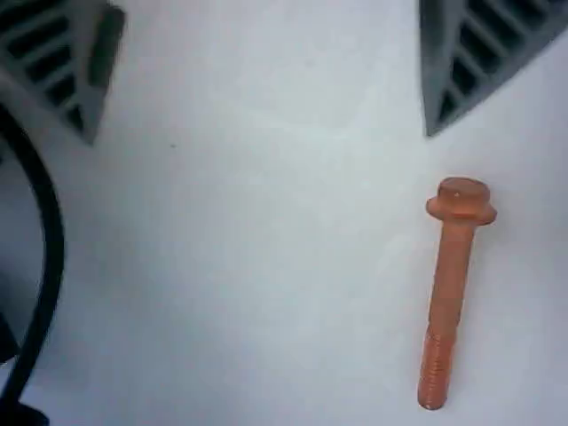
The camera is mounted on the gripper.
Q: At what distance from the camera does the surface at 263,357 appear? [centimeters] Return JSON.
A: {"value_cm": 22.9}
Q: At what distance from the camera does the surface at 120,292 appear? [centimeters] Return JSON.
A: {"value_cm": 23.5}
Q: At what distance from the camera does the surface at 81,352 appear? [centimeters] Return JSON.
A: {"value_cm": 22.9}
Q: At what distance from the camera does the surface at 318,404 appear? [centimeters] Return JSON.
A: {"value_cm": 22.4}
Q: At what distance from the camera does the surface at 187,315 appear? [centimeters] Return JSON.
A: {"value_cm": 23.3}
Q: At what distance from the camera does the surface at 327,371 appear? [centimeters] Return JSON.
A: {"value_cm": 22.6}
